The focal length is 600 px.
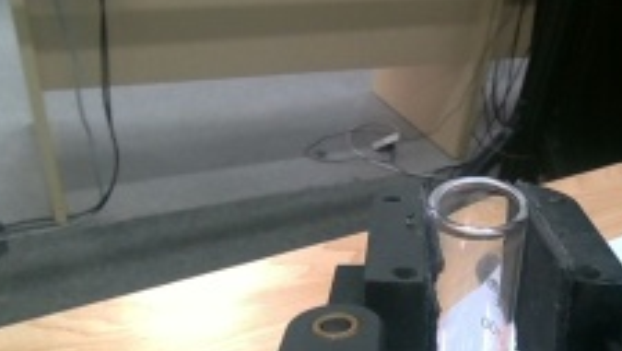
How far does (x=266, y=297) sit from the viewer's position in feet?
1.221

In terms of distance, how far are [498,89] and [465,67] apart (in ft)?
0.449

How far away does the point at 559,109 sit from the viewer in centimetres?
134.5

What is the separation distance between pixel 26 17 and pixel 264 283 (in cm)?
110.3

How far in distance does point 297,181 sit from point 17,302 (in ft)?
2.479

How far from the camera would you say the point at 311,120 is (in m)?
2.107

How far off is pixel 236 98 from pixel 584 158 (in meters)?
1.274

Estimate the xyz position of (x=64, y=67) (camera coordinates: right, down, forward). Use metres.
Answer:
(-0.499, -0.218, 1.357)

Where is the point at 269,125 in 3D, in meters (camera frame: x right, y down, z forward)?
(-0.128, -0.160, 2.046)

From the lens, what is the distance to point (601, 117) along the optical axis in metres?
1.320

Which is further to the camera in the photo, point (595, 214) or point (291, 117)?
point (291, 117)

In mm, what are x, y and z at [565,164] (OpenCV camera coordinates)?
(616, -29, 1389)

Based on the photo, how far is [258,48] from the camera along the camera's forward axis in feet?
4.958

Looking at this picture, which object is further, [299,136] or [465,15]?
[299,136]

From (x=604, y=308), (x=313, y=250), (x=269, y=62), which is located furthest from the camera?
(x=269, y=62)

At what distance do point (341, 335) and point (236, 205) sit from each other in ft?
5.142

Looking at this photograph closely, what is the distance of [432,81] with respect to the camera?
1942 millimetres

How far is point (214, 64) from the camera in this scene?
1.486m

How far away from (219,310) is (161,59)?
3.790 ft

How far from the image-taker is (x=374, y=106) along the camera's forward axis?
2253mm

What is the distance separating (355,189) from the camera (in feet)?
5.671

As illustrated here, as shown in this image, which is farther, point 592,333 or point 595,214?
point 595,214

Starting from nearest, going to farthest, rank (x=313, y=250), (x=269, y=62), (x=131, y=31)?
1. (x=313, y=250)
2. (x=131, y=31)
3. (x=269, y=62)
